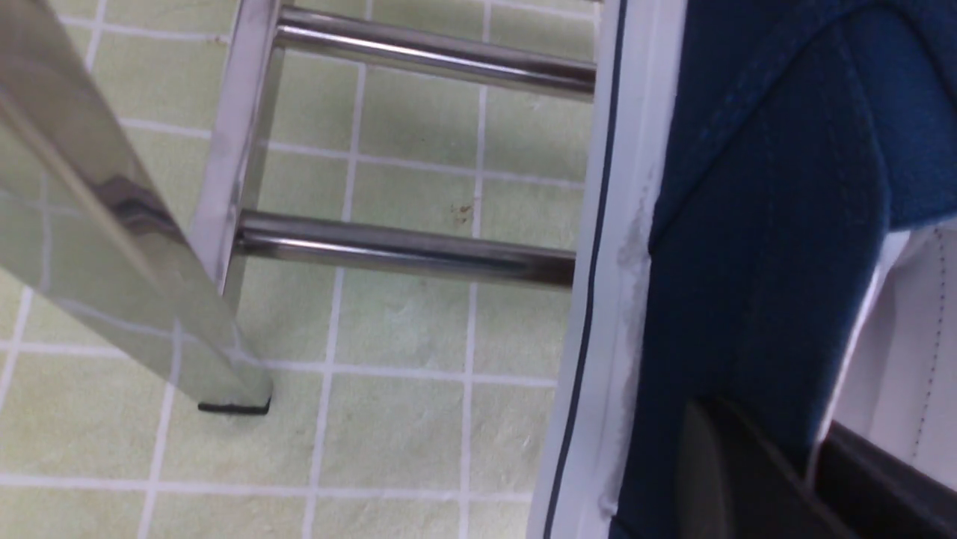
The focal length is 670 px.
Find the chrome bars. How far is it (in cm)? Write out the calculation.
Position in the image: (404, 251)
Edges: (401, 272), (407, 230)
Apparent size = √((407 - 401)² + (272 - 230)²) = 42 px
Real size ≈ 1.1 cm
Distance = focal length × real size / apparent size = 670 × 1.1 / 42 = 17.5 cm
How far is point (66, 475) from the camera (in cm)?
20.4
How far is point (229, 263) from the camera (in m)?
0.16
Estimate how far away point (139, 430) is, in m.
0.21
